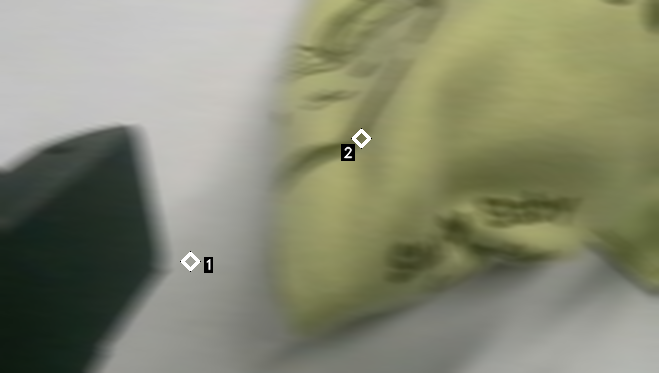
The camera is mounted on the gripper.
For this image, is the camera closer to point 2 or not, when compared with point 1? yes
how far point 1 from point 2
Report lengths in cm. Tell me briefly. About 5.1 centimeters apart.
